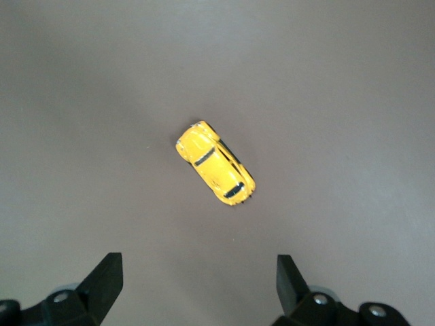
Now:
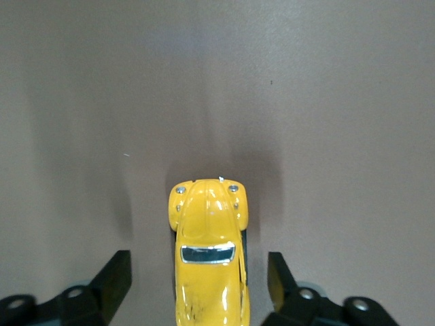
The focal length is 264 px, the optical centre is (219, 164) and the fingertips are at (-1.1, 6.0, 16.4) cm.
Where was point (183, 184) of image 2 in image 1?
[178, 139]
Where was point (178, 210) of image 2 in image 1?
[182, 150]
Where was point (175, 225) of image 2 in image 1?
[185, 158]
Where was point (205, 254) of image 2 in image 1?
[204, 157]
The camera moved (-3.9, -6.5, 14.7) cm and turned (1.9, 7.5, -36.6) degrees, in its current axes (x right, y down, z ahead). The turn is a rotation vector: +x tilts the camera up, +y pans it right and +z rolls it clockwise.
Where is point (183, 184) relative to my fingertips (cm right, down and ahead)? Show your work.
Same point in image 1: (178, 139)
Lens distortion: small
Corrected for the turn = (178, 139) rotated by (-1.9, -7.5, 36.6) degrees = (165, 116)
Shift in y = 116 - 184 = -68 px
Pixels from centre = 116 - 164 = -48 px
Depth = (focal length × move down - pixels from centre × move ahead) / shift = (264 × (-6.5) - (-48) × 14.7) / (-68) = (-1716 - (-705.6)) / (-68) = -1010.4 / (-68) = 14.9 cm
Right of the camera = (x - centre x) × depth / focal length = (183 - 219) × 14.9 / 264 = -2.0 cm
Down from the camera = (y - centre y) × depth / focal length = (184 - 164) × 14.9 / 264 = 1.1 cm
Offset = (right, down, depth) - fingertips = (-2.0, 1.1, 14.9) - (-1.1, 6.0, 16.4) = (-0.9, -4.9, -1.5) cm
Is that point where the fingertips would close? no
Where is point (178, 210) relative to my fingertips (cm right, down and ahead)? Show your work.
Same point in image 1: (182, 150)
Lens distortion: small
Corrected for the turn = (182, 150) rotated by (-1.9, -7.5, 36.6) degrees = (162, 127)
Shift in y = 127 - 210 = -83 px
Pixels from centre = 127 - 164 = -37 px
Depth = (focal length × move down - pixels from centre × move ahead) / shift = (264 × (-6.5) - (-37) × 14.7) / (-83) = (-1716 - (-543.9)) / (-83) = -1172.1 / (-83) = 14.1 cm
Right of the camera = (x - centre x) × depth / focal length = (178 - 219) × 14.1 / 264 = -2.2 cm
Down from the camera = (y - centre y) × depth / focal length = (210 - 164) × 14.1 / 264 = 2.5 cm
Offset = (right, down, depth) - fingertips = (-2.2, 2.5, 14.1) - (-1.1, 6.0, 16.4) = (-1.1, -3.5, -2.3) cm
Is that point where the fingertips would close? no
